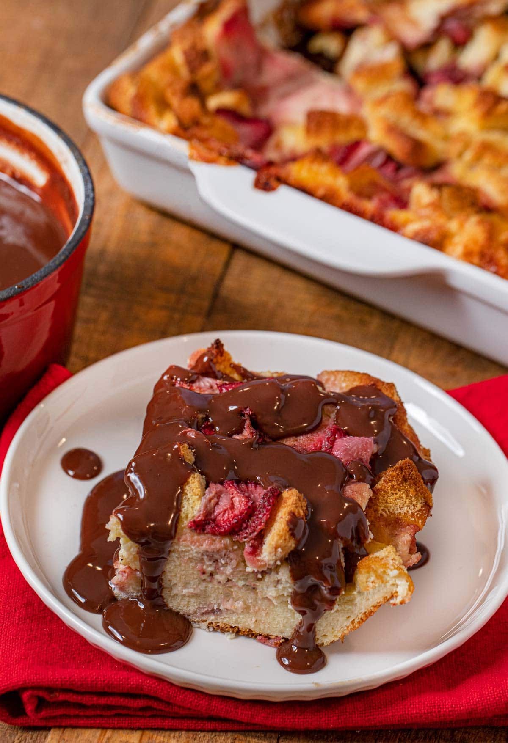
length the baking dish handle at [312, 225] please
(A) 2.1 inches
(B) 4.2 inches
B
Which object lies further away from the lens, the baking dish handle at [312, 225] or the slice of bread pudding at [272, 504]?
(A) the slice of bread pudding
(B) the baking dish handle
B
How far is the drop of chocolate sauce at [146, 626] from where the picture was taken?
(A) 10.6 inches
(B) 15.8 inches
B
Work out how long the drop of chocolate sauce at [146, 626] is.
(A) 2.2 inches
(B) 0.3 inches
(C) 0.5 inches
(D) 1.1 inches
D
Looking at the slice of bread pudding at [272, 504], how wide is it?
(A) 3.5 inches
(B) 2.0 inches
A
